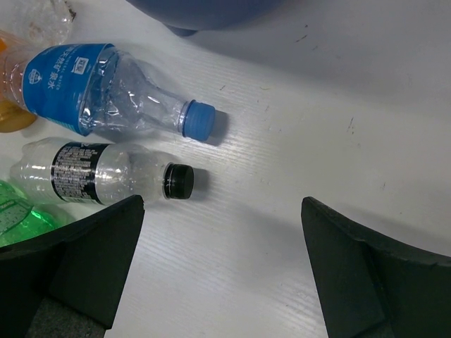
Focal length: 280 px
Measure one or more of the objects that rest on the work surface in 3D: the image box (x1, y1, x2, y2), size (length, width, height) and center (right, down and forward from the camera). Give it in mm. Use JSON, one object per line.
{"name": "clear bottle black cap", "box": [163, 163, 194, 199], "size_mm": [28, 18, 36], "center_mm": [-36, 11, 243]}

